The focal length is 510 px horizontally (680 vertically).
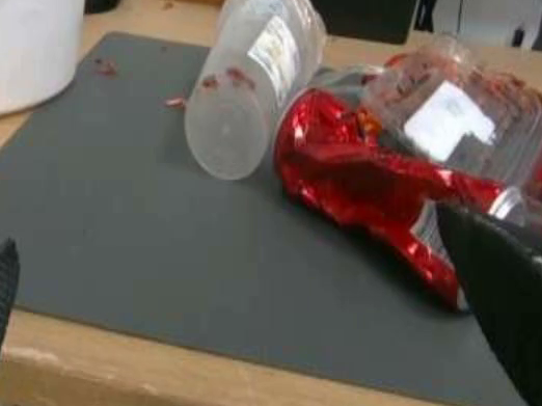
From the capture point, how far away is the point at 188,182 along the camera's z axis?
1.108 ft

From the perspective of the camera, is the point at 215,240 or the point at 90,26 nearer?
the point at 215,240

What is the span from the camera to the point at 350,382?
232 mm

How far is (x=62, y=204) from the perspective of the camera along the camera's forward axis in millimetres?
290

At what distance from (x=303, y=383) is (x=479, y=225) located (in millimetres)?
132

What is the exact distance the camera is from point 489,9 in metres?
2.842

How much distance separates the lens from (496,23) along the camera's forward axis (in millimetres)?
2873

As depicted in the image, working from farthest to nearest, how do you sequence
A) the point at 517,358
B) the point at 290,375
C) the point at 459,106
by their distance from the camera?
the point at 459,106
the point at 290,375
the point at 517,358

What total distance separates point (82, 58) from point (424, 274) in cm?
36.0

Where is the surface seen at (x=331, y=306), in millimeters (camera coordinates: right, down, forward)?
(30, 40, 270)

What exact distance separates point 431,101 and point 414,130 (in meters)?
0.058

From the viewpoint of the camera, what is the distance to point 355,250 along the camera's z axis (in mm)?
313

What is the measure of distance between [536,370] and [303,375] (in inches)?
5.57

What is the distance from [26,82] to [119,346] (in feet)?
0.723

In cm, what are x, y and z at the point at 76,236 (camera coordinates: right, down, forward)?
(-10.8, 1.4, 27.0)

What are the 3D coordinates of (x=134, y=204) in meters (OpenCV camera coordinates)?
(-0.084, 0.001, 0.305)

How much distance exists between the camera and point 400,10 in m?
0.718

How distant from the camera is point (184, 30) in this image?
62.2 centimetres

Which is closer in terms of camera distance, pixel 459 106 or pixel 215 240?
pixel 215 240

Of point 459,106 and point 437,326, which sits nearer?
point 437,326

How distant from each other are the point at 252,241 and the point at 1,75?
0.208 meters

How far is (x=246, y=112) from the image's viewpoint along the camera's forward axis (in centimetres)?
33.0

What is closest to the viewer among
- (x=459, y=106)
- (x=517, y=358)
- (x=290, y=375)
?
(x=517, y=358)
